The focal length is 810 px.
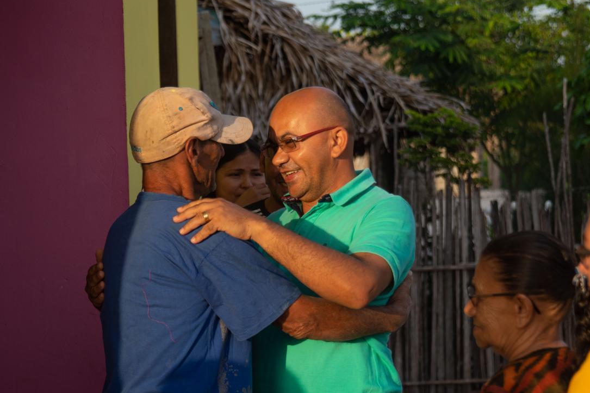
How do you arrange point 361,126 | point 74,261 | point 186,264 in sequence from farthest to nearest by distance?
point 361,126
point 74,261
point 186,264

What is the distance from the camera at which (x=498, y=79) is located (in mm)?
19920

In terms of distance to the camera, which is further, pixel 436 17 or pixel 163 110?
pixel 436 17

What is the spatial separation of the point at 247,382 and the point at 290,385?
0.60 feet

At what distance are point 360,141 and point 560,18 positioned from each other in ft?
43.4

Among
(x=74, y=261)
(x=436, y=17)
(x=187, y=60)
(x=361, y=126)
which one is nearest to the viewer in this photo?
(x=74, y=261)

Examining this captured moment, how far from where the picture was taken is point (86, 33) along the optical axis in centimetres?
330

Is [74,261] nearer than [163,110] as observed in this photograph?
No

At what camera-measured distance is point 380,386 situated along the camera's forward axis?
7.77ft

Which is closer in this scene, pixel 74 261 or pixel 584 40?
pixel 74 261

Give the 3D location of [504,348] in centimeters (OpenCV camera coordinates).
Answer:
(56, 41, 215)

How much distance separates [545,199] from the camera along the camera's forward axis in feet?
55.3

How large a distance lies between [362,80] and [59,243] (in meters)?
6.83

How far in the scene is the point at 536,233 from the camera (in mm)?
2217

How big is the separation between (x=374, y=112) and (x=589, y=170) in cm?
759

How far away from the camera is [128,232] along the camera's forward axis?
2.16 m

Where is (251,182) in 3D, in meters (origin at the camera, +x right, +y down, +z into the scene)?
(-0.22, -0.07, 4.05)

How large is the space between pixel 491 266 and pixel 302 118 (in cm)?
76

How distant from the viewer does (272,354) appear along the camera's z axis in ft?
7.95

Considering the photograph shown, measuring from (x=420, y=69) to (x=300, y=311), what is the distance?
1692cm

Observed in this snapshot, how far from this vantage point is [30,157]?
3264 mm

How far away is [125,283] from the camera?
6.95 feet

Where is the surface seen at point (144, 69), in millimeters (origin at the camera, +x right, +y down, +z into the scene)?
(-689, -580, 3747)
